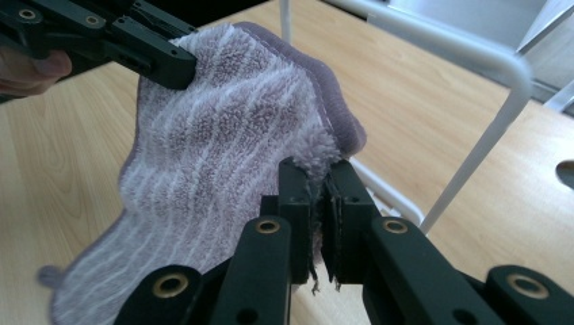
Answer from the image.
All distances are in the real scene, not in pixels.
how far between pixel (395, 83) and pixel (52, 262)
Roughly is fine. 0.44 m
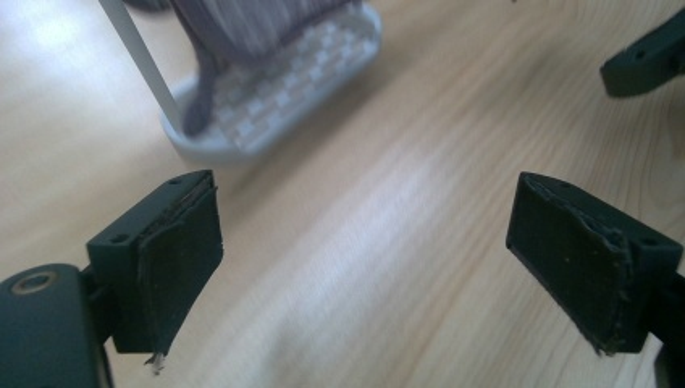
how far between pixel (483, 92) and pixel (529, 115)
Roughly is fine. 0.03 m
